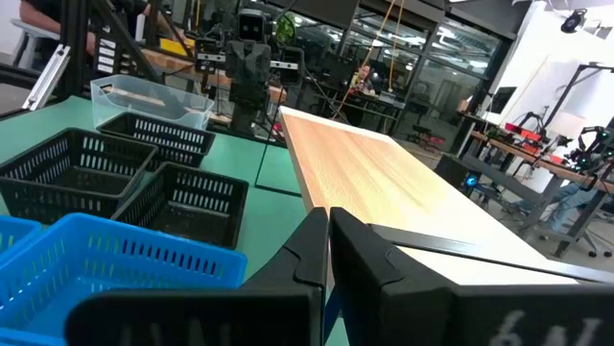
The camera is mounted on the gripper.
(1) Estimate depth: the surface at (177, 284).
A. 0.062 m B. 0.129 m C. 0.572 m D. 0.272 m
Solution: D
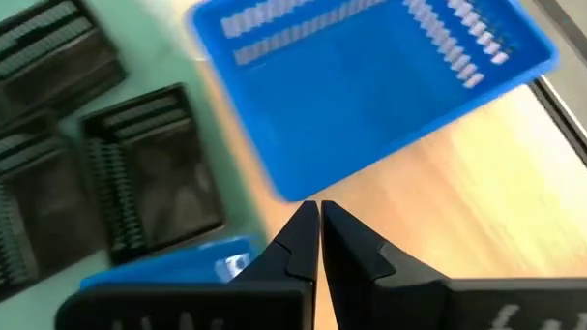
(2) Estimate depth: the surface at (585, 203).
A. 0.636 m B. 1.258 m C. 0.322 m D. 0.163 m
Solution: C
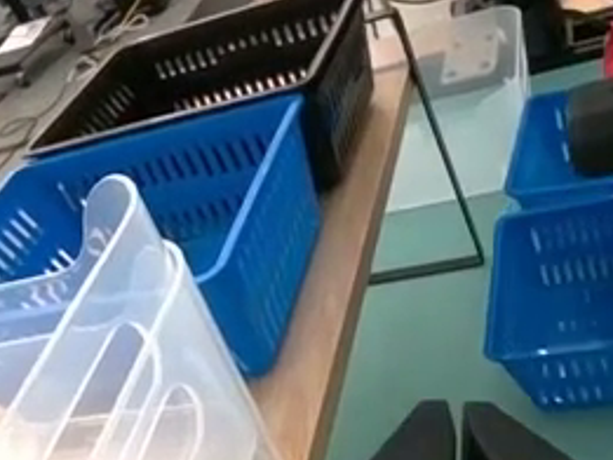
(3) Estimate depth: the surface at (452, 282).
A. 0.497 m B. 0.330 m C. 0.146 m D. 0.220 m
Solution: A
